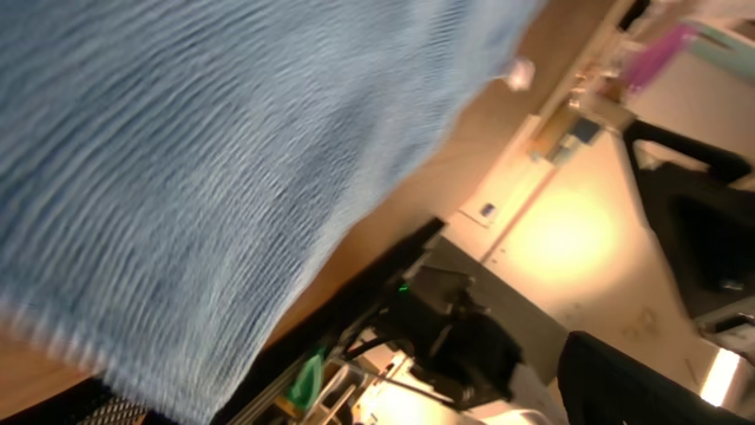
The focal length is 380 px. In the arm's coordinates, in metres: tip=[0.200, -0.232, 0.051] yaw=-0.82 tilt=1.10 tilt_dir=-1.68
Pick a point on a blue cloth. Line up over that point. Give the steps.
Blue cloth: at (218, 123)
Spot straight below the gripper: (197, 199)
Offset right in the picture ≈ 0.018 m
Offset up in the picture ≈ 0.018 m
Picture right, in the arm's axes = (cos(yaw), sin(yaw)) = (cos(-0.82), sin(-0.82)) = (0.682, -0.731)
Picture up, in the arm's axes = (-sin(yaw), cos(yaw)) = (0.731, 0.682)
Move = offset right · picture right + offset up · picture up = 0.018 · (0.682, -0.731) + 0.018 · (0.731, 0.682) = (0.025, -0.001) m
Target = tip + move = (0.200, -0.232) + (0.025, -0.001) = (0.225, -0.233) m
Length of the move = √(0.025² + (-0.001)²) = 0.025 m
Lined up already (within 0.02 m)? 0.025 ≥ 0.02, so no
